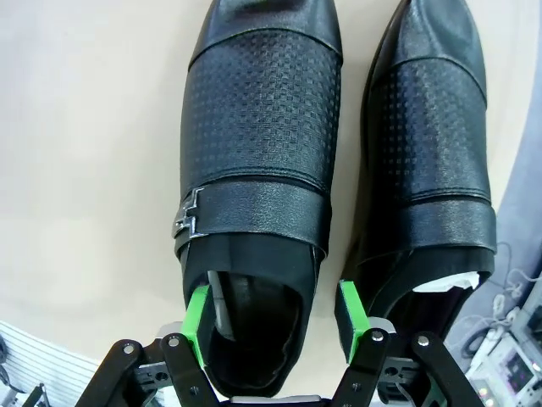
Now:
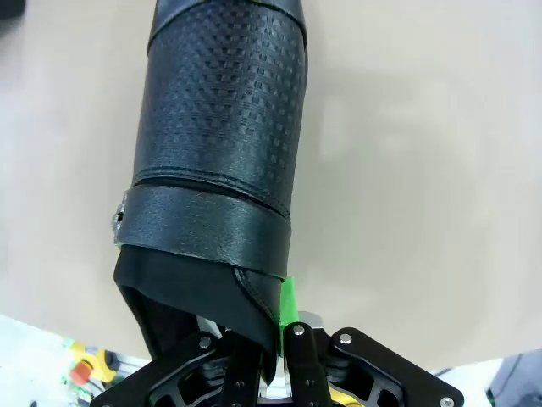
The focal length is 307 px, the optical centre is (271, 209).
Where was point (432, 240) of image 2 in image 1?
[87, 249]
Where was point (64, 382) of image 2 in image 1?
out of view
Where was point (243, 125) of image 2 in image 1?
moved
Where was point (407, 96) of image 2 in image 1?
[55, 111]
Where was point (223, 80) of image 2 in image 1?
moved
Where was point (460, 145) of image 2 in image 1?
[101, 161]
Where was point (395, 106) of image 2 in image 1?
[46, 120]
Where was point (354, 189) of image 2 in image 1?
[24, 190]
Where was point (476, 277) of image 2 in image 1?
[146, 300]
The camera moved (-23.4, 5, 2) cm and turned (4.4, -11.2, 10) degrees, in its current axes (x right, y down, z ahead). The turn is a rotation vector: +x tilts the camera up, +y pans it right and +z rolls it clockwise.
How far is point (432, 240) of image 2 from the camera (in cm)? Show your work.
Match in image 1: (87, 249)
Lens distortion: too large to triangulate
Depth by eye: about 23.0 cm
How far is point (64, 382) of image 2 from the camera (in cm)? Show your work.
Match in image 1: out of view, so can't triangulate
Depth by eye: about 47.4 cm
